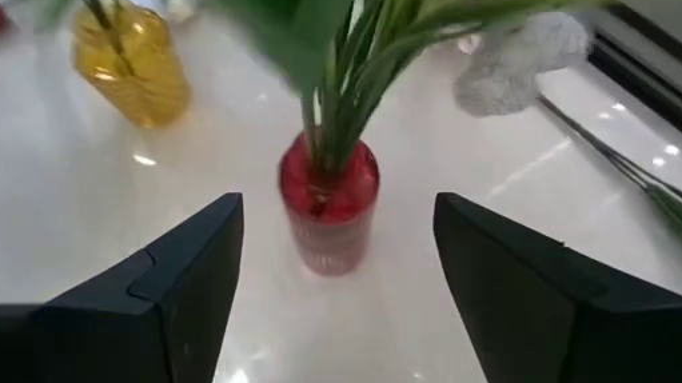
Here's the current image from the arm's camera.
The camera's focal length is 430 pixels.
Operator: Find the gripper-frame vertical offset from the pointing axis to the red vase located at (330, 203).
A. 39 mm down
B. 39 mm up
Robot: A
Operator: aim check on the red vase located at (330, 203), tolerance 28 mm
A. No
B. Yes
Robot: A
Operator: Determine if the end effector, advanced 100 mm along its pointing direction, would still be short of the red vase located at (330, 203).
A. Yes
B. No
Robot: B
